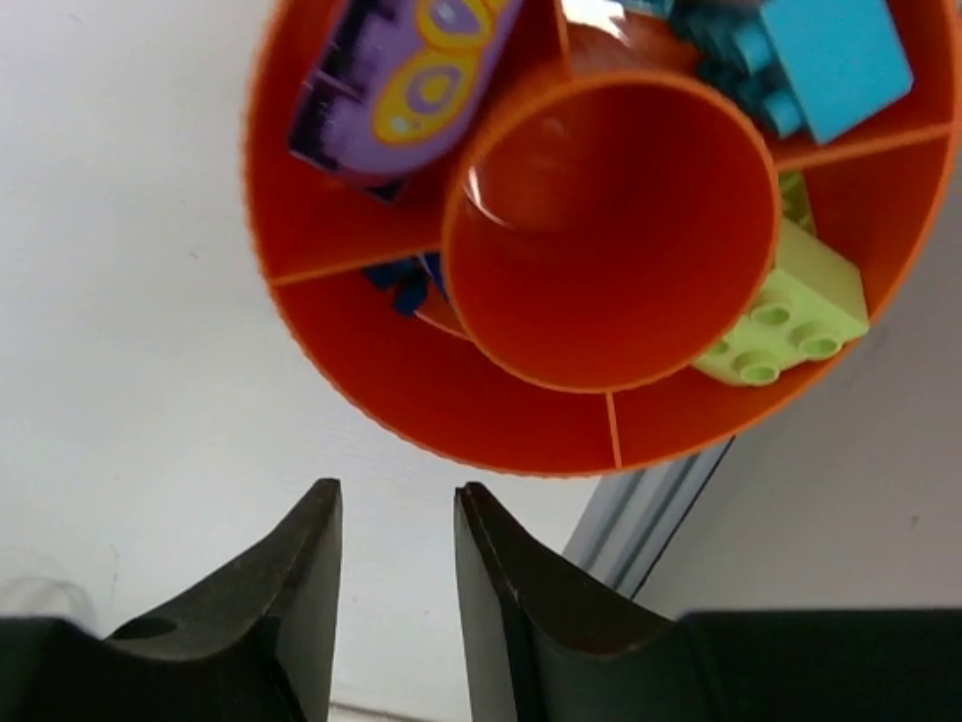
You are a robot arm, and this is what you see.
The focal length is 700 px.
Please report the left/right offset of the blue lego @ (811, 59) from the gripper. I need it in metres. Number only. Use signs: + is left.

-0.08

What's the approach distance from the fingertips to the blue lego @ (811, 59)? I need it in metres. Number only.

0.06

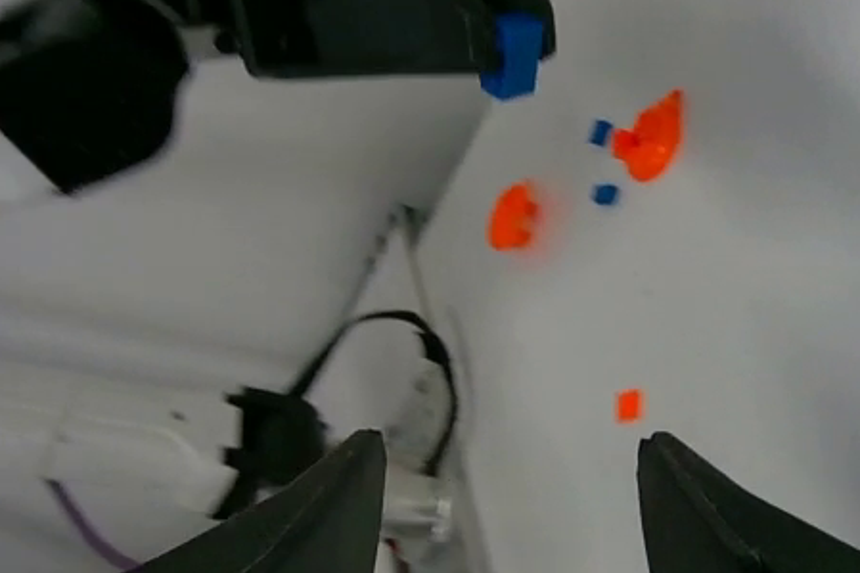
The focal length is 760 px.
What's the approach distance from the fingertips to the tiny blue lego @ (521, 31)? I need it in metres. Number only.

0.07

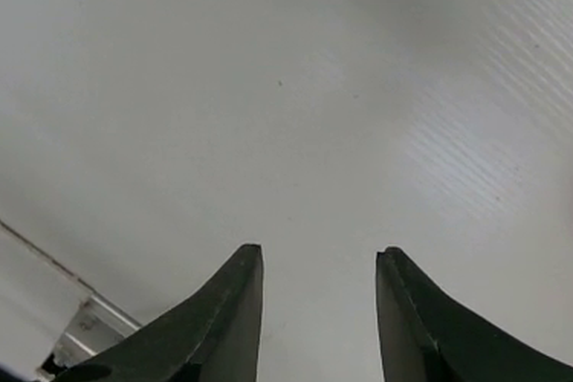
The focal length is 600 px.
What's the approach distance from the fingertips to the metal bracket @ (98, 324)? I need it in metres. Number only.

0.13

